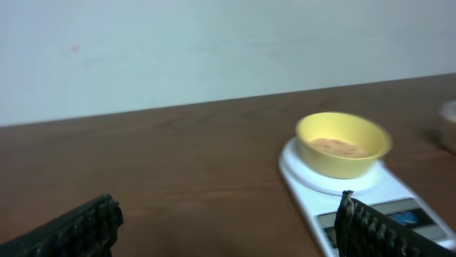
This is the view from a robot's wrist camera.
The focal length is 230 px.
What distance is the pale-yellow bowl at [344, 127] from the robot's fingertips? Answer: 329 mm
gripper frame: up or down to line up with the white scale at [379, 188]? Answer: down
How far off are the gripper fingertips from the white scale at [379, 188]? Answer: 305 mm
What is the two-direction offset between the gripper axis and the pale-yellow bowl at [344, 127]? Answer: right: 182 mm and down: 87 mm
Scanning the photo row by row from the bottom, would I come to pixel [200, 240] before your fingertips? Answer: yes
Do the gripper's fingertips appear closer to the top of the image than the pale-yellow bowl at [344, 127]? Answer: no
